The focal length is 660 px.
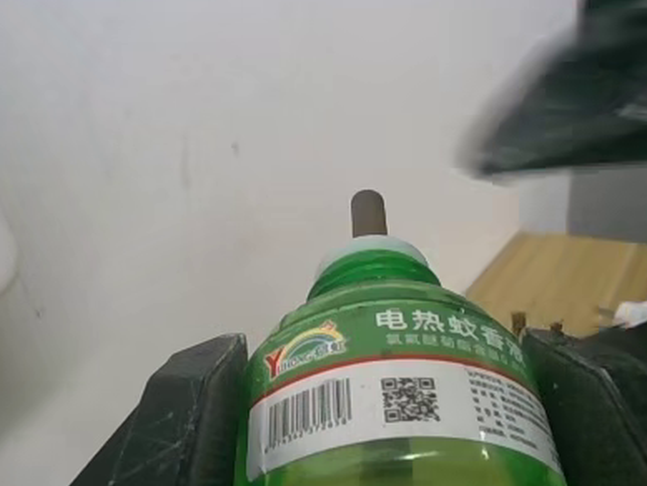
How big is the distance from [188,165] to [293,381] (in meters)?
0.276

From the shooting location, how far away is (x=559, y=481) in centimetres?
7.2

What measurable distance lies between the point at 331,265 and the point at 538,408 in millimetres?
44

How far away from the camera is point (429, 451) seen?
2.54 inches

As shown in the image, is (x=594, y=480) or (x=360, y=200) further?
(x=360, y=200)

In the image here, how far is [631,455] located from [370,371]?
0.028 meters

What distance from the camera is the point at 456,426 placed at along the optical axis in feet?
0.219

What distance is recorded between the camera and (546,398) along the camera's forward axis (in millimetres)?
84

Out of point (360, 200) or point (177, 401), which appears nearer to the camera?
point (177, 401)

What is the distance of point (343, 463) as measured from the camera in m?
0.065

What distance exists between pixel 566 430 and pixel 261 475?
0.123 ft

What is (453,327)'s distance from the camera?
7.9 cm

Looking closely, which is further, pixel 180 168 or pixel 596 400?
pixel 180 168

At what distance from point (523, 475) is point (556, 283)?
0.553 m

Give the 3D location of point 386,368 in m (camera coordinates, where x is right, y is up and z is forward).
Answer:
(0.007, -0.014, 0.072)

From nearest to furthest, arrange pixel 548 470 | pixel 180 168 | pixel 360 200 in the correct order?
pixel 548 470, pixel 360 200, pixel 180 168

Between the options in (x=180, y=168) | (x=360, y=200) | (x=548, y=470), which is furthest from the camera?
(x=180, y=168)

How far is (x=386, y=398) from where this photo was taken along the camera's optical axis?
69 mm

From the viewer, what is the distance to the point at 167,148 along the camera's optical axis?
0.326m

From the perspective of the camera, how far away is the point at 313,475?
0.066 metres

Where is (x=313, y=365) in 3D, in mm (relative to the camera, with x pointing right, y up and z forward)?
(-1, -14, 76)

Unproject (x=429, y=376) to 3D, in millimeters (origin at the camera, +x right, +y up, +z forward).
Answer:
(12, -15, 71)
